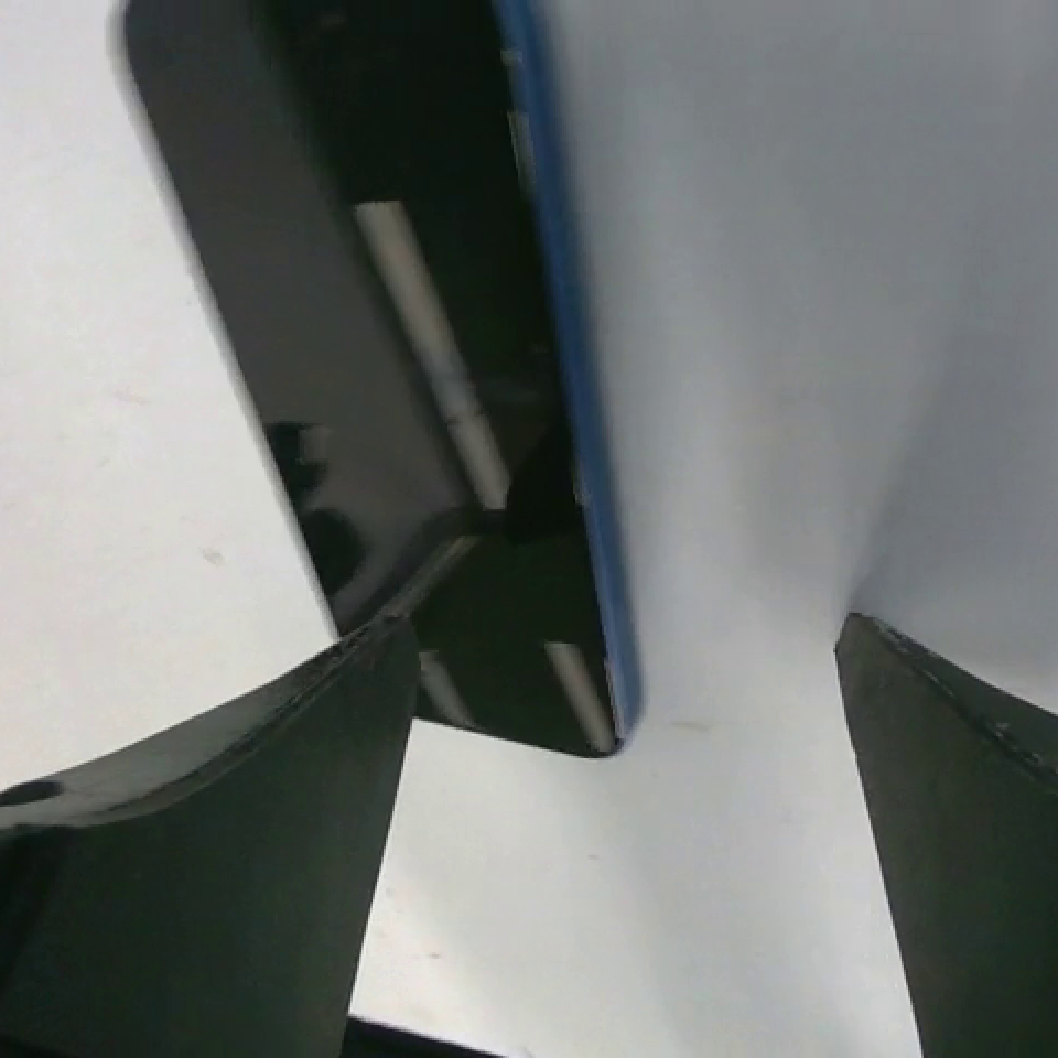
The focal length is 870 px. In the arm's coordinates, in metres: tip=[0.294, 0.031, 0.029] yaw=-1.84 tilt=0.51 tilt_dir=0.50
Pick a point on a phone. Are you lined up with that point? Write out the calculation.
Phone: pixel (362, 153)
Where the gripper would land: (657, 585)
Gap right in the image ≈ -0.045 m
Gap up in the image ≈ 0.075 m
Image right, in the arm's axes = (cos(yaw), sin(yaw)) = (cos(-1.84), sin(-1.84)) = (-0.266, -0.964)
Image up, in the arm's axes = (-sin(yaw), cos(yaw)) = (0.964, -0.266)
Move = gap right × image right + gap up × image up = -0.045 × (-0.266, -0.964) + 0.075 × (0.964, -0.266) = (0.084, 0.023) m
New position = tip + move = (0.294, 0.031) + (0.084, 0.023) = (0.378, 0.054) m
Distance to move = √(0.084² + 0.023²) = 0.087 m
Lined up (within 0.02 m)? 0.087 ≥ 0.02, so no
